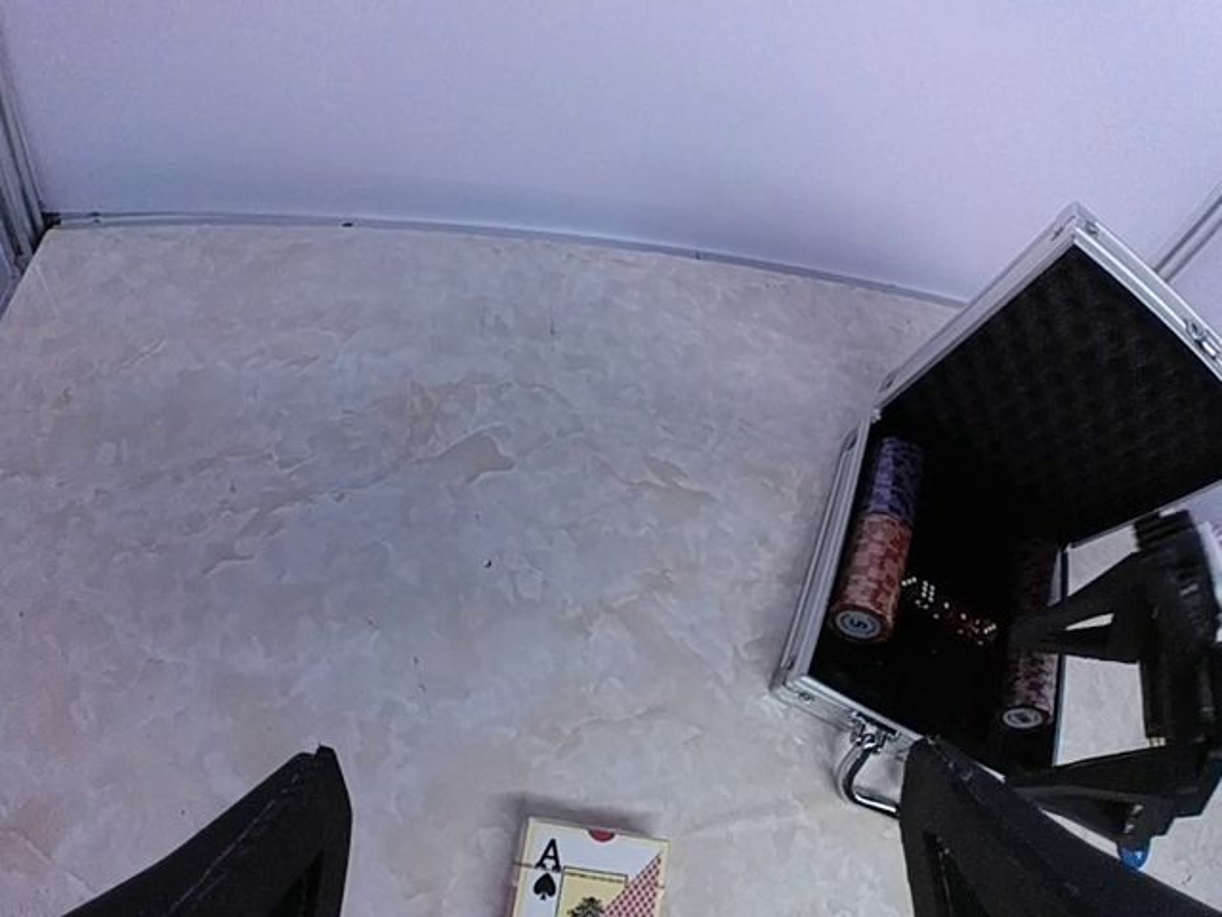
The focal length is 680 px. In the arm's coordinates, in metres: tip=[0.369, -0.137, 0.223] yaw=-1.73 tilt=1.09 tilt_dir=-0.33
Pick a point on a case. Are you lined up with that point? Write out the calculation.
Case: pixel (1058, 409)
Where the gripper would land if lowered straight down: (473, 841)
Error right in the picture ≈ 0.314 m
Error up in the picture ≈ 0.212 m
Picture right, in the arm's axes = (cos(yaw), sin(yaw)) = (cos(-1.73), sin(-1.73)) = (-0.159, -0.987)
Picture up, in the arm's axes = (-sin(yaw), cos(yaw)) = (0.987, -0.159)
Move = error right · picture right + error up · picture up = 0.314 · (-0.159, -0.987) + 0.212 · (0.987, -0.159) = (0.159, -0.344) m
Goal = tip + move = (0.369, -0.137) + (0.159, -0.344) = (0.528, -0.481) m
Distance to move = √(0.159² + (-0.344)²) = 0.379 m
Lined up (within 0.02 m)? 0.379 ≥ 0.02, so no
